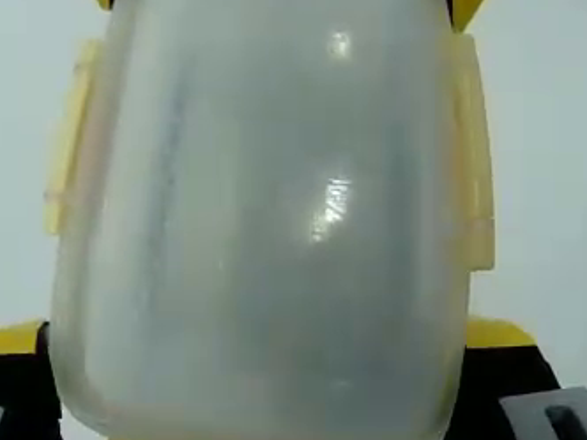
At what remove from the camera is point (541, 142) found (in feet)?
0.502

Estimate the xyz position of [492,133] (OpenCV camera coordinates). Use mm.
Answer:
(94, -36, 155)

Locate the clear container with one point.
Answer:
(269,193)

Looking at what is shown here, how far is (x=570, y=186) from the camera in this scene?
149 millimetres

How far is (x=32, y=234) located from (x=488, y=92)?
0.244 meters

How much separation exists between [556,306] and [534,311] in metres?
0.013

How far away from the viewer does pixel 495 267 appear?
149 millimetres

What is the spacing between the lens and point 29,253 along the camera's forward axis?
0.542 feet

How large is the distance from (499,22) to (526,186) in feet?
0.294

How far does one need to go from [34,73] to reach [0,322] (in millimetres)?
154

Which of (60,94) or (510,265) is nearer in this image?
(510,265)

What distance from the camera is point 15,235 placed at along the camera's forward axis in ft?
0.548

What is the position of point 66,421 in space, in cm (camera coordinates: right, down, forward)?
(-11.4, 11.6, 15.4)

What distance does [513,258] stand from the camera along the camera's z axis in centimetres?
14.9

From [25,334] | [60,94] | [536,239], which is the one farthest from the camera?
[60,94]

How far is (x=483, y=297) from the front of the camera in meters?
0.148

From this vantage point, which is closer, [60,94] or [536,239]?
[536,239]

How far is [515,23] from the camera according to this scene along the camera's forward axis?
0.524ft
